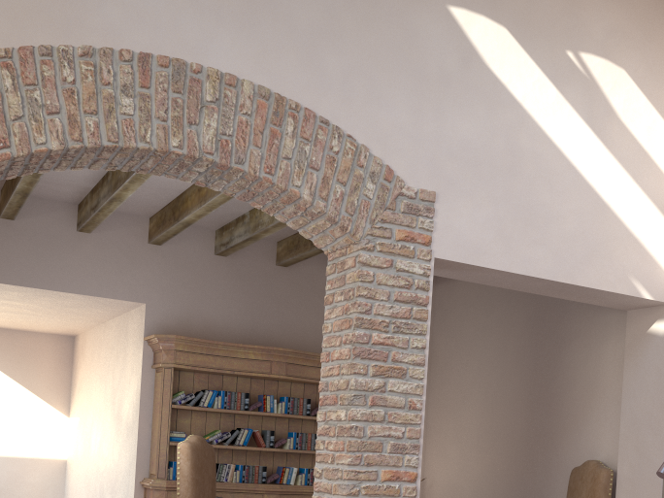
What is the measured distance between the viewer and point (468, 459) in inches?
286

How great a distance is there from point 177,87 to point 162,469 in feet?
10.8

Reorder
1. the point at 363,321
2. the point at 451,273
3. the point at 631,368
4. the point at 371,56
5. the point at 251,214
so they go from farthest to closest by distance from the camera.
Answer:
the point at 251,214 > the point at 631,368 > the point at 451,273 > the point at 371,56 > the point at 363,321

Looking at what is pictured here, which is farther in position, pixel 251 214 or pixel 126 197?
pixel 251 214

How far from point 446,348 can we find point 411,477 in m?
3.50

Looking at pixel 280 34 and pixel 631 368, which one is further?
pixel 631 368

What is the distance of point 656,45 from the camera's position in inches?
227

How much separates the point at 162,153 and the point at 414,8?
63.6 inches

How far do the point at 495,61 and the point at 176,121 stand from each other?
6.23 feet

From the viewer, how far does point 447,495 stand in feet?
24.5

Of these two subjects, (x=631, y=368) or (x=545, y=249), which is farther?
(x=631, y=368)

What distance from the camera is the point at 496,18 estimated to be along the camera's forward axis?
5.21 m

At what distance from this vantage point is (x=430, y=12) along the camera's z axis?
16.4 feet

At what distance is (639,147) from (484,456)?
9.21 feet

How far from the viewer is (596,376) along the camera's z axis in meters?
6.11

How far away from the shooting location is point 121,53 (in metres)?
4.19

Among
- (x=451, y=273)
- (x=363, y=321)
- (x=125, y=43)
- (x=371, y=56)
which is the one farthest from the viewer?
(x=451, y=273)

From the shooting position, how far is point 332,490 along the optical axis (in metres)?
4.43

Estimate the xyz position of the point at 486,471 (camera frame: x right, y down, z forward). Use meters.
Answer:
(1.27, 1.80, 7.02)

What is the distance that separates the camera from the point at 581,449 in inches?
240

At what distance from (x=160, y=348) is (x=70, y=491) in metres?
3.13

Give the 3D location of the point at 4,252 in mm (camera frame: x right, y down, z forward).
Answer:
(-2355, 49, 6609)

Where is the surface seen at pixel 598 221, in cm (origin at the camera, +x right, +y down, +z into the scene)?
(158, -16, 534)
